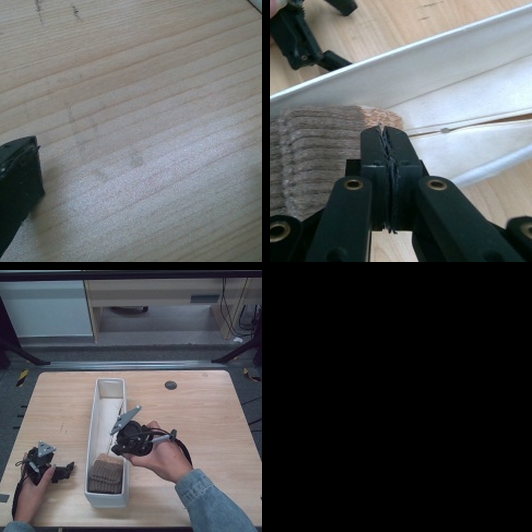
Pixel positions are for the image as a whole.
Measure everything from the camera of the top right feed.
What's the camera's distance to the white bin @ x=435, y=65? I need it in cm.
23.0 cm

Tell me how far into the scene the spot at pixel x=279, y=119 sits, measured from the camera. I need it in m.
0.161 m

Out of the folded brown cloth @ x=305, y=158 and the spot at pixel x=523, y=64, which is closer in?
the folded brown cloth @ x=305, y=158

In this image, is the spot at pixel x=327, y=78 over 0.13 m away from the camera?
yep

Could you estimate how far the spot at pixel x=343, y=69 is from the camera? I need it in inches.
6.8 in

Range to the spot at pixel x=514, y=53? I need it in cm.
28.6 cm

